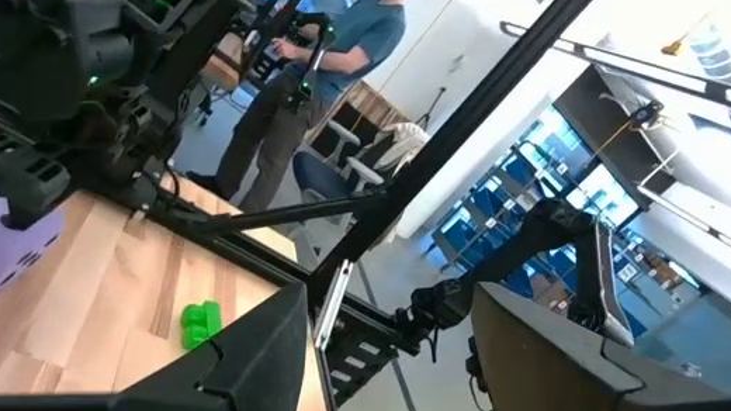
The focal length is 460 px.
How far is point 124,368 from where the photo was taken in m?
0.433

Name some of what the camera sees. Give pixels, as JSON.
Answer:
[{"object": "person", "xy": [363, 30]}]

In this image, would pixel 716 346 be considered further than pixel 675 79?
Yes

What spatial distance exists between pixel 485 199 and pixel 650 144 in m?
1.872

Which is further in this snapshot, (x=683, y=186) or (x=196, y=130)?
(x=683, y=186)

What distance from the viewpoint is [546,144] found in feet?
15.973

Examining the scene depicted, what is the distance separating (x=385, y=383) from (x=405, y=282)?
137.8cm

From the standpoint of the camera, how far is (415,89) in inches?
182.16

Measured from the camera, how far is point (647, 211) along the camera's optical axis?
491.8 centimetres

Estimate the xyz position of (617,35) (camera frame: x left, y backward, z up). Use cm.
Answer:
(-182.0, -334.8, 122.0)

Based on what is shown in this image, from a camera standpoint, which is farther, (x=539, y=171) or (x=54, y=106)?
(x=539, y=171)

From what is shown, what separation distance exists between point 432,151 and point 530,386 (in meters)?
0.637

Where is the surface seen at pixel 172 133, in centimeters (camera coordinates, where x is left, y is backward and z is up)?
(25.7, -60.1, 9.6)

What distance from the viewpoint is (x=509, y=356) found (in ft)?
0.283

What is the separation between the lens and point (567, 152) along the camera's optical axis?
4862 mm

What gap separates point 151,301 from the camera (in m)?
0.530

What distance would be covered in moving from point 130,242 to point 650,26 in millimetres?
3636

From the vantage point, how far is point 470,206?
475.8cm
